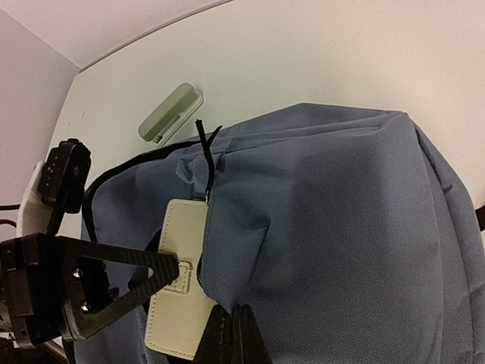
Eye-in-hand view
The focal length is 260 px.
So how long's the small box at x=171, y=112 in inches? No need to be exact. Say it as you would aloud.

four inches

Quick one: the backpack at x=326, y=228 or the small box at x=171, y=112, which is farther out from the camera?

the small box

Could you work out the distance between the backpack at x=326, y=228 and the table at x=303, y=61 in inches? No need to be exact. Say it as you would aloud.

ten inches

Which is closer: the flat case at x=178, y=304, the table at x=303, y=61?

the flat case

